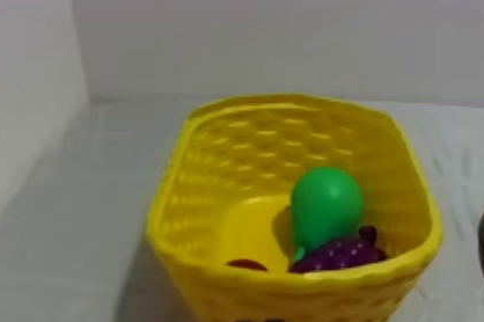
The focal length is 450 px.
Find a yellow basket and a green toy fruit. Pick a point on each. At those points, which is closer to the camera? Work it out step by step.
Yellow basket: pixel (257, 138), depth ≈ 41.4 cm
Green toy fruit: pixel (327, 204), depth ≈ 35.1 cm
Compare the depths: 35.1 < 41.4
Closer to the camera: green toy fruit
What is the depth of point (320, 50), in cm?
61.2
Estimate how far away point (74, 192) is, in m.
0.49
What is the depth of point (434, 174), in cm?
48.8
